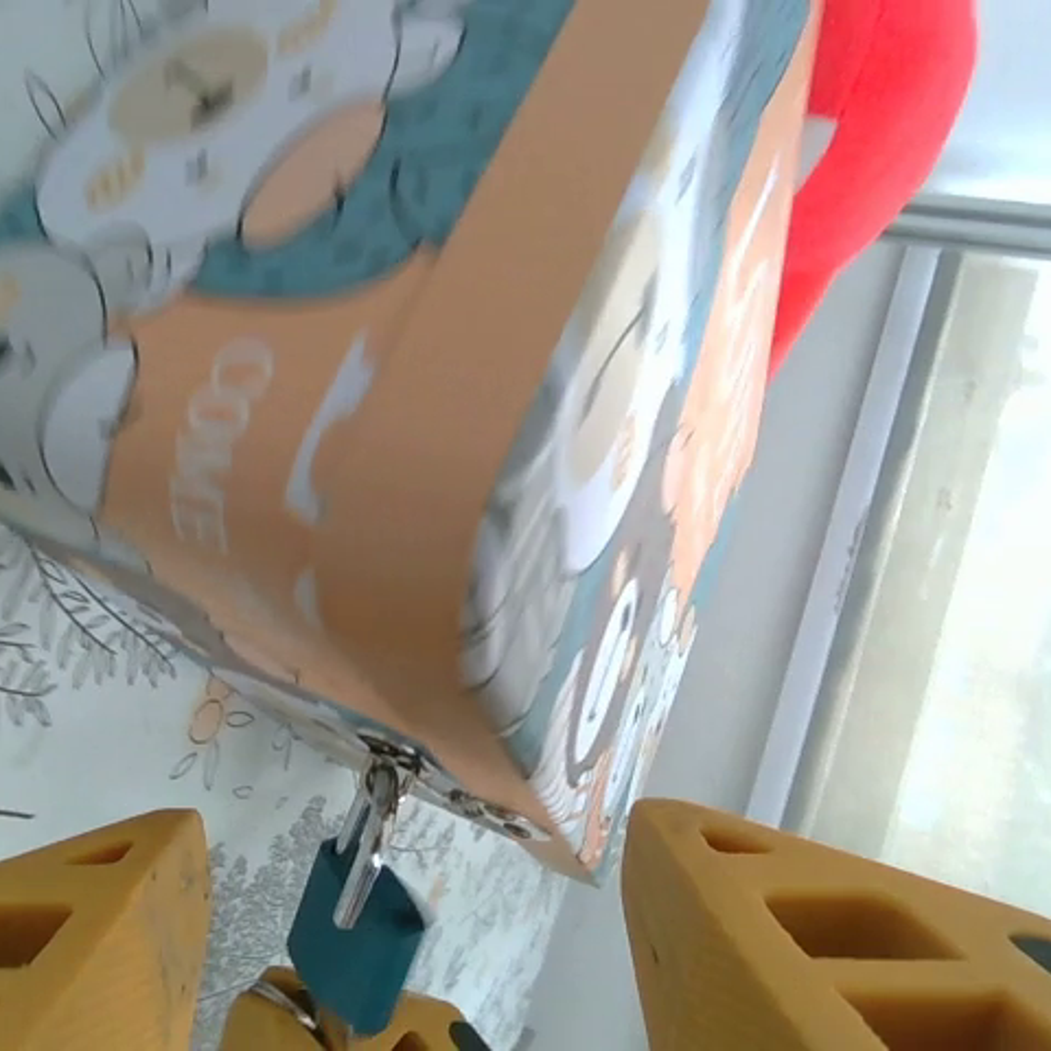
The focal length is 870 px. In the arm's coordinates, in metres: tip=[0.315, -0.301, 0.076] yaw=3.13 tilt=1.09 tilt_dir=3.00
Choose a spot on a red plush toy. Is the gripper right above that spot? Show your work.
Red plush toy: at (896, 60)
Spot straight below the gripper: (6, 672)
Offset right in the picture ≈ 0.251 m
Offset up in the picture ≈ 0.060 m
Picture right, in the arm's axes = (cos(yaw), sin(yaw)) = (cos(3.13), sin(3.13)) = (-1.000, 0.012)
Picture up, in the arm's axes = (-sin(yaw), cos(yaw)) = (-0.012, -1.000)
Move = offset right × picture right + offset up × picture up = 0.251 × (-1.000, 0.012) + 0.060 × (-0.012, -1.000) = (-0.252, -0.057) m
Goal = tip + move = (0.315, -0.301) + (-0.252, -0.057) = (0.063, -0.358) m
Length of the move = √((-0.252)² + (-0.057)²) = 0.258 m
Lined up (within 0.02 m)? 0.258 ≥ 0.02, so no
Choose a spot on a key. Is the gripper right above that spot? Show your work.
Key: at (360, 925)
Spot straight below the gripper: (6, 672)
Offset right in the picture ≈ 0.021 m
Offset up in the picture ≈ -0.058 m
Picture right, in the arm's axes = (cos(yaw), sin(yaw)) = (cos(3.13), sin(3.13)) = (-1.000, 0.012)
Picture up, in the arm's axes = (-sin(yaw), cos(yaw)) = (-0.012, -1.000)
Move = offset right × picture right + offset up × picture up = 0.021 × (-1.000, 0.012) + (-0.058) × (-0.012, -1.000) = (-0.020, 0.058) m
Goal = tip + move = (0.315, -0.301) + (-0.020, 0.058) = (0.295, -0.243) m
Length of the move = √((-0.020)² + 0.058²) = 0.061 m
Lined up (within 0.02 m)? 0.061 ≥ 0.02, so no
